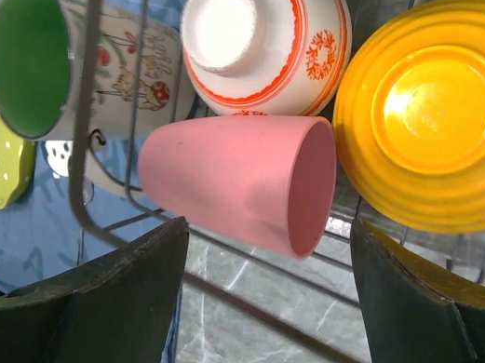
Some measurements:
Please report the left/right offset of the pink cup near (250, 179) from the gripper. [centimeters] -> Just about 0.9 cm to the left.
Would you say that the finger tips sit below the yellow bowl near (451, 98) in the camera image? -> Yes.
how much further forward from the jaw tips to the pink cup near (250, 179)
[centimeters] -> Approx. 3.2 cm.
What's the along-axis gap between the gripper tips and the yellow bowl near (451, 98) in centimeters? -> About 4.8 cm, forward only.
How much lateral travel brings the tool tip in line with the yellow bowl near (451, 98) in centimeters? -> Just about 7.9 cm to the right.
